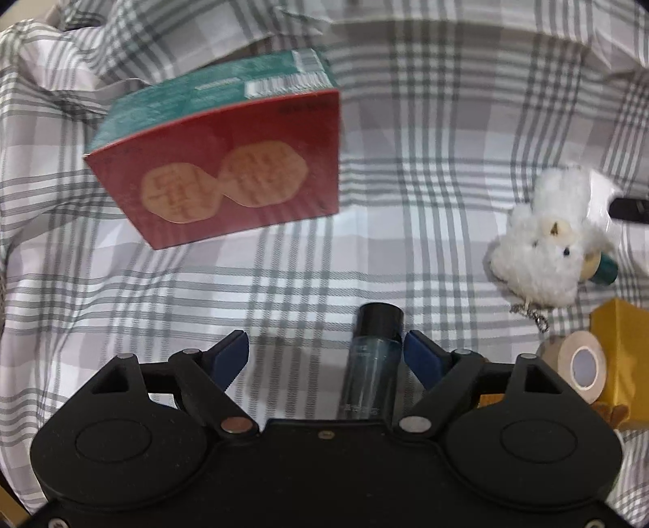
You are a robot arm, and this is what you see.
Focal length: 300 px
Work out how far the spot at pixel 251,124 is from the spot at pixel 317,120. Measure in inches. 1.2 inches
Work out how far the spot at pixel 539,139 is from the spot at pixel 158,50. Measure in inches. 10.9 inches
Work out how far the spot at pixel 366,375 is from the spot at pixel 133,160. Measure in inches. 6.0 inches
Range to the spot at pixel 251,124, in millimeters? 126 millimeters
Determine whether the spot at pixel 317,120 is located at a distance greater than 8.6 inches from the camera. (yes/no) no
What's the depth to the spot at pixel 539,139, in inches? 6.8 inches
